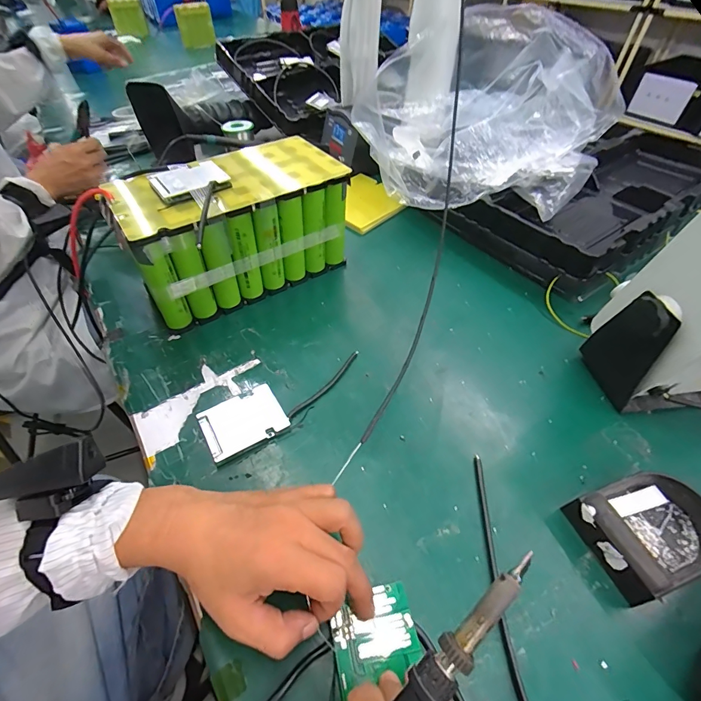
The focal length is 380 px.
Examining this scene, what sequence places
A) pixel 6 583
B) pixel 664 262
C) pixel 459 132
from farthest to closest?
pixel 459 132, pixel 664 262, pixel 6 583

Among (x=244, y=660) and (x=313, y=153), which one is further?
(x=313, y=153)

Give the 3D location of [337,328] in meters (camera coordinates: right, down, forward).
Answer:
(-0.019, -0.030, 0.486)

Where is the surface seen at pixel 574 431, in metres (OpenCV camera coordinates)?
(0.226, 0.080, 0.404)

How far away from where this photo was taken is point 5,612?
0.25 meters

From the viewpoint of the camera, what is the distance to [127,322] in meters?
0.47

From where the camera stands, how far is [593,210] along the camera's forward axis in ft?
2.02

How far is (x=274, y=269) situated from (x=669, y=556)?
480 mm

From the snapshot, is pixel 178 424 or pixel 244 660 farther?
pixel 178 424

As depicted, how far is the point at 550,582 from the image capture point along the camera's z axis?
12.58 inches

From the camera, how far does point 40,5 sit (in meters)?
1.09

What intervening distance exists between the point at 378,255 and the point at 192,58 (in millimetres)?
1324

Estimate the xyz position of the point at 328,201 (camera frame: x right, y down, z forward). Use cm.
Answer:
(-3.0, -19.5, 47.6)

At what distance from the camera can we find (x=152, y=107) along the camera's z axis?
0.73 m

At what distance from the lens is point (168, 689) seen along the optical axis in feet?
1.99

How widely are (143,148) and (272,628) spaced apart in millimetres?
969

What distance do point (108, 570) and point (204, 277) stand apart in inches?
11.67

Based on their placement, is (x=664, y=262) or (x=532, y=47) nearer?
(x=664, y=262)

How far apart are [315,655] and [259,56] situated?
3.876 feet

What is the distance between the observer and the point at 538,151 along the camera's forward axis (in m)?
0.57

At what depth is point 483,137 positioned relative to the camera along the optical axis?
542 mm

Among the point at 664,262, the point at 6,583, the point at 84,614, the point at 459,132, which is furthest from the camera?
the point at 459,132

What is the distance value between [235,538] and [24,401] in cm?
68.3
